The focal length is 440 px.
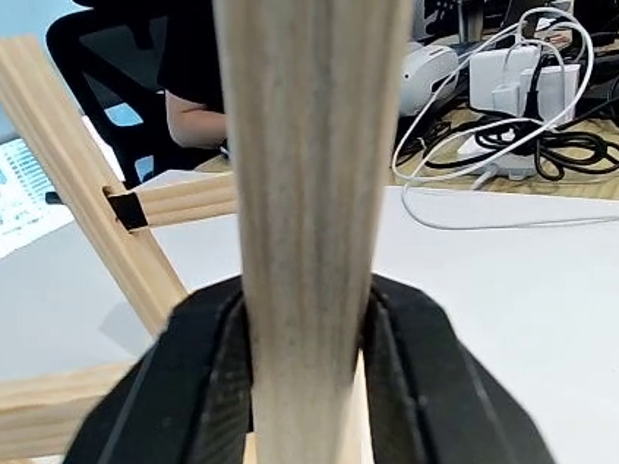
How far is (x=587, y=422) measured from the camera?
21.2cm

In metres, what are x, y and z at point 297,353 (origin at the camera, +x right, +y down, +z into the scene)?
(-0.002, 0.023, 0.084)

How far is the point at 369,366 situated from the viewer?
8.2cm

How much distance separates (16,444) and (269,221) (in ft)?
0.433

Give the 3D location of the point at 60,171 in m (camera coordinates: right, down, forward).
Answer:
(-0.111, -0.026, 0.199)

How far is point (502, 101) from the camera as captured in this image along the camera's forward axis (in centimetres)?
54.6

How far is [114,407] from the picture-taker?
60 millimetres

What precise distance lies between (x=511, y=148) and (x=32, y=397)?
47.8 centimetres

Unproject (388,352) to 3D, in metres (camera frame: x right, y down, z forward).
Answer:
(0.012, 0.019, 0.069)

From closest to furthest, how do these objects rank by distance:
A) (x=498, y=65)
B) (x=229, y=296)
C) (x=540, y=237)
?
(x=229, y=296) < (x=540, y=237) < (x=498, y=65)

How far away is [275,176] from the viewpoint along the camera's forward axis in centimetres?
6.8

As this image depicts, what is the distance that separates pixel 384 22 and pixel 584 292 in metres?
0.285

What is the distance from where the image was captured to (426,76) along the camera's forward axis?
0.641m

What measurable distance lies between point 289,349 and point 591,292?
270mm

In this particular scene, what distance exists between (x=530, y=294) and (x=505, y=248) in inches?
2.23

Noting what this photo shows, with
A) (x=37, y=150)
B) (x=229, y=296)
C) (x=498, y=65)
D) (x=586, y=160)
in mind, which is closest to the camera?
(x=229, y=296)

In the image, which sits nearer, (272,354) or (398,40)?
(398,40)

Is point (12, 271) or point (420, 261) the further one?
point (12, 271)

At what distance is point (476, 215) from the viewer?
1.283 feet

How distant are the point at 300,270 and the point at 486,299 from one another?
25.7 cm

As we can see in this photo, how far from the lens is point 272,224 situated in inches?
2.80

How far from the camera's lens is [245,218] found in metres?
0.072

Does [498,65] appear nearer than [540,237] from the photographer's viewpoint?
No
